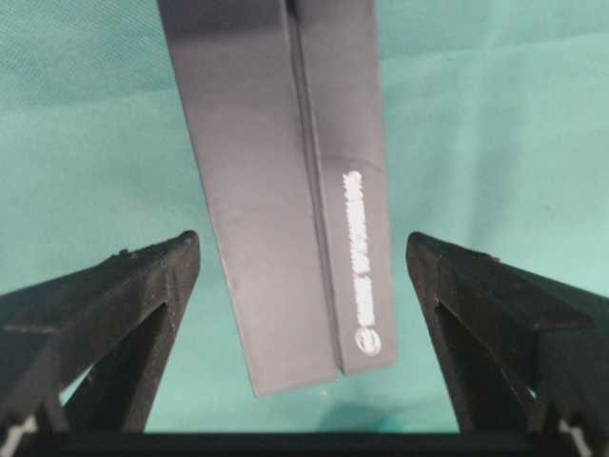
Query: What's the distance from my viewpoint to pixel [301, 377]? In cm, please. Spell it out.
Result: twenty-one centimetres
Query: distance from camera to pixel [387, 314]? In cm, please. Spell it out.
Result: twenty centimetres
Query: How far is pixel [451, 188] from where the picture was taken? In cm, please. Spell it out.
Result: twenty-eight centimetres
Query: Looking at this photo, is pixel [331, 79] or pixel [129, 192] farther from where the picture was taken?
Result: pixel [129, 192]
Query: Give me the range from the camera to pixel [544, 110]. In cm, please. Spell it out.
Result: twenty-seven centimetres
